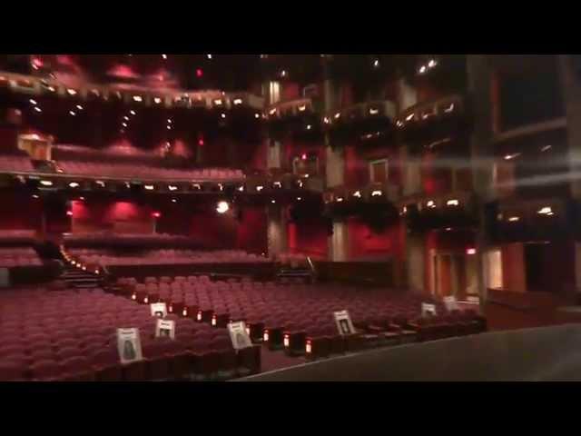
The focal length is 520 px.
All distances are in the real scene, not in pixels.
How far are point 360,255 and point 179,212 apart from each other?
608 cm

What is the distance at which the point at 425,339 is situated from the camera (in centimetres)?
678

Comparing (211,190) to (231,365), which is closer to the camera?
(231,365)

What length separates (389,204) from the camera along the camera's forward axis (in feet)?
40.8

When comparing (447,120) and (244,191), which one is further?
(244,191)

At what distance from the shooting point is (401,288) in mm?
11539

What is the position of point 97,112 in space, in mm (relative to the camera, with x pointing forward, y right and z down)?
(15242, -5643, -3094)

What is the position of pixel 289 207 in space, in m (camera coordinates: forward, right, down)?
(15.34, -0.04, -0.31)

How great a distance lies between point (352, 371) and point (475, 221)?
698 centimetres

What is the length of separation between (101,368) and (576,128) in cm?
774

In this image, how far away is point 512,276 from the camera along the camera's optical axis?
9.48 m

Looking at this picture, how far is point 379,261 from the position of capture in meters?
12.1

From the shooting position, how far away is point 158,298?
8359mm

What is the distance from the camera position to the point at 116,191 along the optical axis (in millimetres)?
13742

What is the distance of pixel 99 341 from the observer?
4.85 meters

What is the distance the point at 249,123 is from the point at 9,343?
1231cm

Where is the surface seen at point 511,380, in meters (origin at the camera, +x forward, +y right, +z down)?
(4.29, 1.82, 1.33)

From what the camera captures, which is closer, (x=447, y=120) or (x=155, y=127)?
(x=447, y=120)

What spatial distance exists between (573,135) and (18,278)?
33.8ft

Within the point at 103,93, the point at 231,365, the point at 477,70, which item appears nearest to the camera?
the point at 231,365

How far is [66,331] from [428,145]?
28.4 ft

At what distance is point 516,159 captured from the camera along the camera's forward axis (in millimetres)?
9469

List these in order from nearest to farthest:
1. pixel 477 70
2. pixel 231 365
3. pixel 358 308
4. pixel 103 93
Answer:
pixel 231 365 → pixel 358 308 → pixel 477 70 → pixel 103 93
